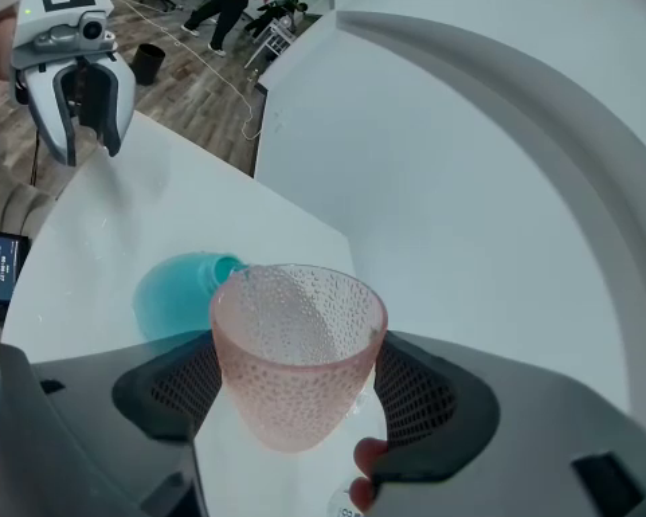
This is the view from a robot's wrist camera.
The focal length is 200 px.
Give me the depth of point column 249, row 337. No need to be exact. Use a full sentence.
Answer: Point column 249, row 337 lies at roughly 98 millimetres from the camera.
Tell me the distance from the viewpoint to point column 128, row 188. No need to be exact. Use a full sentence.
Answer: The distance between the lens and point column 128, row 188 is 172 millimetres.
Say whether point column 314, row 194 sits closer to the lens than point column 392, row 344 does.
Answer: No
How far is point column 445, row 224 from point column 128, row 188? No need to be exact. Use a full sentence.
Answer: The straight-line distance between point column 445, row 224 and point column 128, row 188 is 632 millimetres.
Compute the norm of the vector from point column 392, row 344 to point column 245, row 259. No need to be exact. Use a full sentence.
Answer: The 3D distance between point column 392, row 344 and point column 245, row 259 comes to 259 millimetres.
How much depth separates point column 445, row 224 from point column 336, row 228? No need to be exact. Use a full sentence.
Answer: Along the optical axis, point column 336, row 228 is offset behind point column 445, row 224 by 238 millimetres.
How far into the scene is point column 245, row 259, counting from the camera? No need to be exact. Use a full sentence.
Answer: The distance from the camera to point column 245, row 259 is 292 millimetres.
